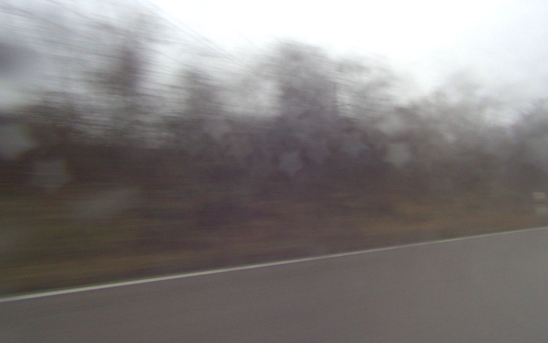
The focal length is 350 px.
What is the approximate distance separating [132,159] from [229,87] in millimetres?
3767

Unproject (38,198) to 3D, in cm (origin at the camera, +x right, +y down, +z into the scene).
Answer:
(-503, 55, 772)

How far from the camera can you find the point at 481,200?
1412cm

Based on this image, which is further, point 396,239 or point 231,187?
point 231,187

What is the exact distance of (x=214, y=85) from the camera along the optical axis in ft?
34.6

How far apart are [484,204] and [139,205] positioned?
42.7 ft

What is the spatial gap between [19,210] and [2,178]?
3.32ft

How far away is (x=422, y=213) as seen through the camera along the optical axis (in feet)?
38.9

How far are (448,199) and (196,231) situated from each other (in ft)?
33.2

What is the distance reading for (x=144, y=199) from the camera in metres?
8.63

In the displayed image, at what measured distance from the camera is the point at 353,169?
39.9ft

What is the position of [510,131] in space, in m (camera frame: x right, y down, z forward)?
(13.04, -2.10, 18.30)

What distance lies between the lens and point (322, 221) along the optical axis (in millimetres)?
9790

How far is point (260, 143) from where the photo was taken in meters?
11.0

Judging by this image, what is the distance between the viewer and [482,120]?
17077 mm

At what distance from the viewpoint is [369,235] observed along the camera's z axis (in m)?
7.98

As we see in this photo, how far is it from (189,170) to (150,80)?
2.83 m

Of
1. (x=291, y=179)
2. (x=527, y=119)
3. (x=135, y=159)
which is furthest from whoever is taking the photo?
(x=527, y=119)

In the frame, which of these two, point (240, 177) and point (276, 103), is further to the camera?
point (276, 103)

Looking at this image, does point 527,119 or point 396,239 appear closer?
point 396,239

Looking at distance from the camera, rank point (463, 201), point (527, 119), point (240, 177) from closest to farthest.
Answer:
point (240, 177) < point (463, 201) < point (527, 119)

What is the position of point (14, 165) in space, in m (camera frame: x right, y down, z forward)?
(-5.71, -0.14, 7.98)

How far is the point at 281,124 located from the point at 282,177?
2.03 metres
